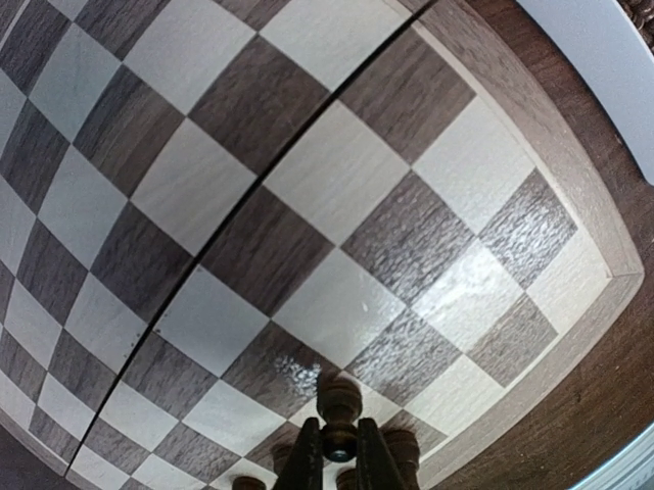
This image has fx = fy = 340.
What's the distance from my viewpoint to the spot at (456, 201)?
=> ~0.097 meters
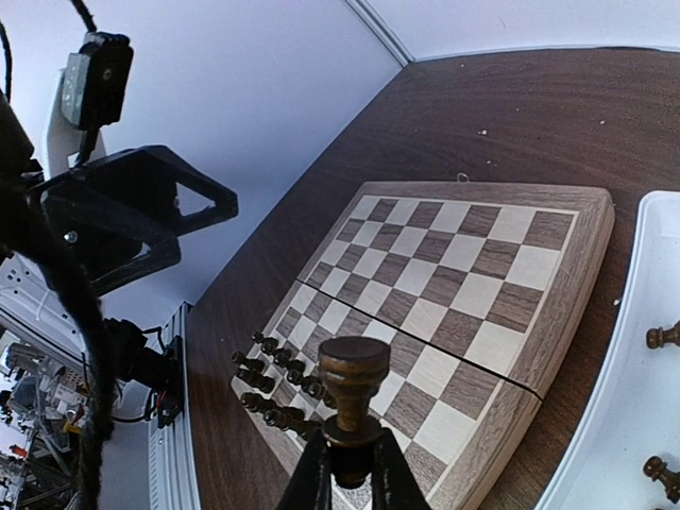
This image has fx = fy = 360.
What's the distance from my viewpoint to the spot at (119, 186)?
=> ~0.191 meters
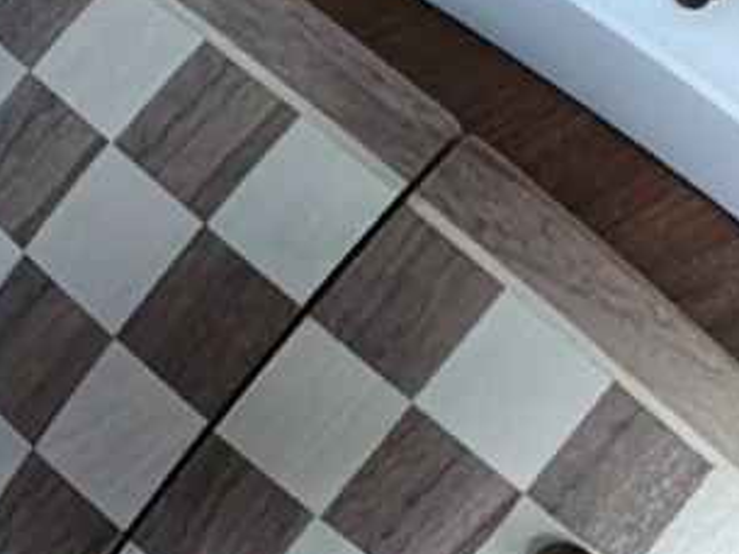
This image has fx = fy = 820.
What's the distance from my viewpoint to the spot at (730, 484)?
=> ~0.161 meters
